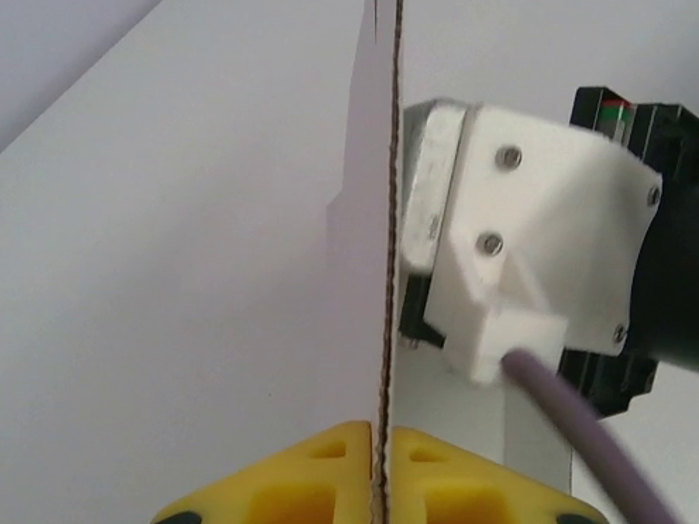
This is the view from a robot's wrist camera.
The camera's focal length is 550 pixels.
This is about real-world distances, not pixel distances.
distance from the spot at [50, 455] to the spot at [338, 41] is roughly 41 centimeters
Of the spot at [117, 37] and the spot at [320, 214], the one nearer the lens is the spot at [320, 214].
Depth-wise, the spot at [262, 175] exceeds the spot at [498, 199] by 34 centimeters.
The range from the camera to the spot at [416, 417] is 36 centimeters.
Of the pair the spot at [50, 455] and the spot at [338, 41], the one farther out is the spot at [338, 41].
